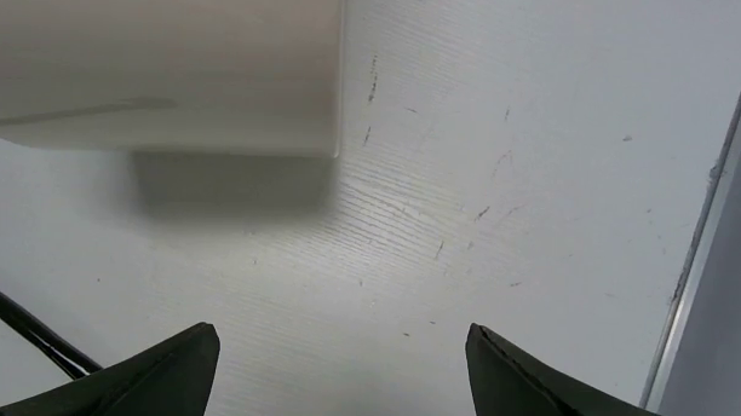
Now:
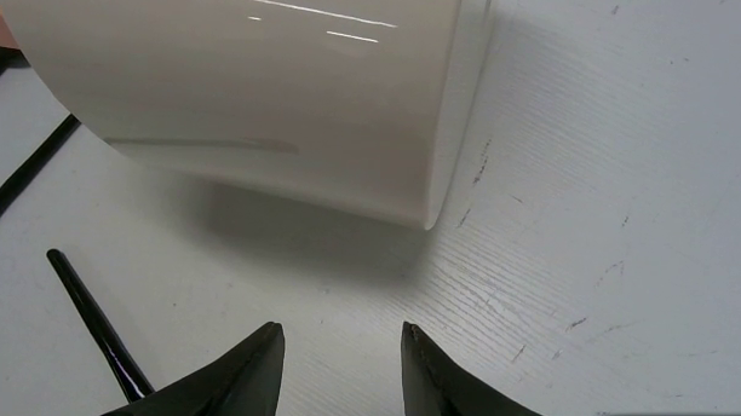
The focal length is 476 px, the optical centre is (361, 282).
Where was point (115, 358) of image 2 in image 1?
[49, 346]
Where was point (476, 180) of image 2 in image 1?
[370, 98]
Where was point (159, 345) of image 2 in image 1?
[95, 323]
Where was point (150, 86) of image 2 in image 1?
[45, 52]
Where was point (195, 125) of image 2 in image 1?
[102, 87]
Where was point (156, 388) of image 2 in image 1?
[105, 365]
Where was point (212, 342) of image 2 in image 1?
[151, 307]
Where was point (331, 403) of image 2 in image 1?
[283, 334]
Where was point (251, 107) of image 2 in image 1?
[163, 60]
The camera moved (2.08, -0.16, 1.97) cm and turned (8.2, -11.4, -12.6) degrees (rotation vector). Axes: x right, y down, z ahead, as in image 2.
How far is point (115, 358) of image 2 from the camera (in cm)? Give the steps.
In image 1: (49, 346)
Lens distortion: small
With the camera's turn undone = (49, 346) rotated by (-8.2, 11.4, 12.6) degrees = (153, 352)
Shift in x = 153 - 115 = 38 px
Pixels from centre = 153 - 361 = -208 px
Depth = (focal length * move right - pixels from centre * move ahead) / shift = (476 * 2.08 - (-208) * 1.97) / 38 = (990.08 - (-409.76)) / 38 = 1399.84 / 38 = 36.8 cm
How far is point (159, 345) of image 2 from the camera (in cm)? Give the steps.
In image 1: (95, 323)
Lens distortion: small
With the camera's turn undone = (95, 323) rotated by (-8.2, 11.4, 12.6) degrees = (196, 341)
Shift in x = 196 - 159 = 37 px
Pixels from centre = 196 - 361 = -165 px
Depth = (focal length * move right - pixels from centre * move ahead) / shift = (476 * 2.08 - (-165) * 1.97) / 37 = (990.08 - (-325.05)) / 37 = 1315.13 / 37 = 35.5 cm
